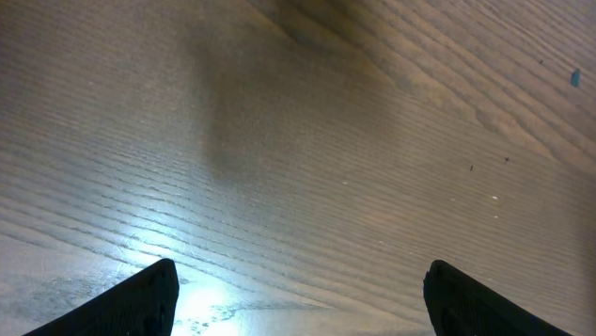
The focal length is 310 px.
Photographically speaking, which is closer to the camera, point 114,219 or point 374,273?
point 114,219

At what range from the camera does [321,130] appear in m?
0.23

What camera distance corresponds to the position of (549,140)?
279 millimetres

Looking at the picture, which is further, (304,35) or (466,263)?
(466,263)

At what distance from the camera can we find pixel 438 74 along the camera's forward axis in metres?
0.24

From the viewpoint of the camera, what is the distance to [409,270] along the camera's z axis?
25.5cm

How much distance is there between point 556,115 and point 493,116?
2.86 inches

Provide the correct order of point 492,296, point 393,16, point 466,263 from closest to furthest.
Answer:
point 492,296, point 393,16, point 466,263

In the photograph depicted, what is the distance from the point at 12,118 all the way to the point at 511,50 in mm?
368

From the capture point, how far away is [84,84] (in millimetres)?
185

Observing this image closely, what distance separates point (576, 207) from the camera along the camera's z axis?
296mm

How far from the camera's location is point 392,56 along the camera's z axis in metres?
0.23

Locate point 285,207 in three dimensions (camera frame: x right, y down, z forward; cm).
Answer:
(-0.9, 2.9, 22.4)

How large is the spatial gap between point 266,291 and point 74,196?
0.14m

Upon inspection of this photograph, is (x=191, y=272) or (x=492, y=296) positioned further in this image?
(x=191, y=272)

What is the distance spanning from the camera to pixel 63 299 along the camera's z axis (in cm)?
19.3

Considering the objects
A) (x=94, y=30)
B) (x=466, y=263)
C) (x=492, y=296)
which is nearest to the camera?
(x=492, y=296)

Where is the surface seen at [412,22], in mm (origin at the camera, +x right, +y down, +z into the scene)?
(88, -113, 235)

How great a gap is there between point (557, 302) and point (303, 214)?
28.6 cm

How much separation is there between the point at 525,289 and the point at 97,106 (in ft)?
1.28

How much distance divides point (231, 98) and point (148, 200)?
8.7cm

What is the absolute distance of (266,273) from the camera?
0.23 meters

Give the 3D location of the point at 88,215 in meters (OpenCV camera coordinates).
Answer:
(-0.132, 0.030, 0.192)
